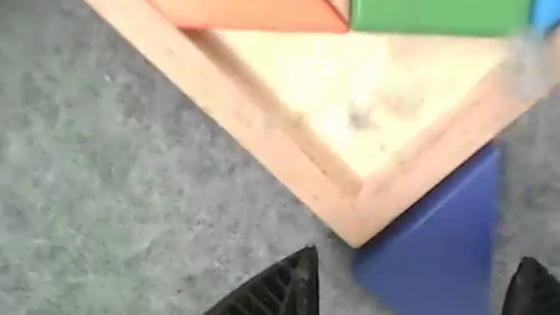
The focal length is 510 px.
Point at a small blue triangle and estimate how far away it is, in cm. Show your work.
Pixel: (425, 267)
Opposite edges: (360, 248), (491, 259)
Size in pixels = √((491 − 360)² + (259 − 248)²) = 131 px
Real size ≈ 3.2 cm
Distance from the camera = focal length × real size / size in pixels = 510 × 3.2 / 131 = 12.5 cm
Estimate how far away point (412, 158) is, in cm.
11.9
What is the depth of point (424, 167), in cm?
11.8
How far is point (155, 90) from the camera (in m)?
0.12
